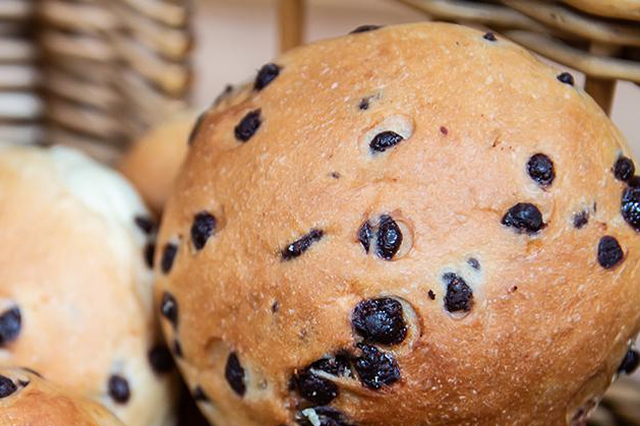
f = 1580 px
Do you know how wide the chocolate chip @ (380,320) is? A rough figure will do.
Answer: 11 mm
